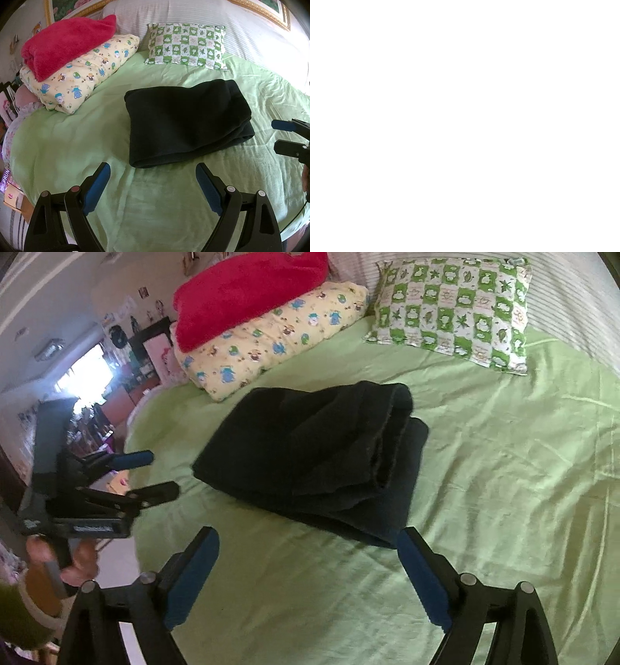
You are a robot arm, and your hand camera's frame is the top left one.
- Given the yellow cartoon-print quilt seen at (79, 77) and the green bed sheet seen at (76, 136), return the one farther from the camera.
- That's the yellow cartoon-print quilt.
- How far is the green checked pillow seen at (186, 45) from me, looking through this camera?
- The camera is 39.5 cm from the green checked pillow seen at (186, 45).
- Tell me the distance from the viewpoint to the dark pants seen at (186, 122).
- About 18.5 cm.
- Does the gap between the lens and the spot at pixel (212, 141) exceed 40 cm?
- no
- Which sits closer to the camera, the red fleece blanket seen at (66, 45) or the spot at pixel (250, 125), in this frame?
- The closer one is the spot at pixel (250, 125).
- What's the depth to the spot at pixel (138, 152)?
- Somewhere near 16.1 cm.
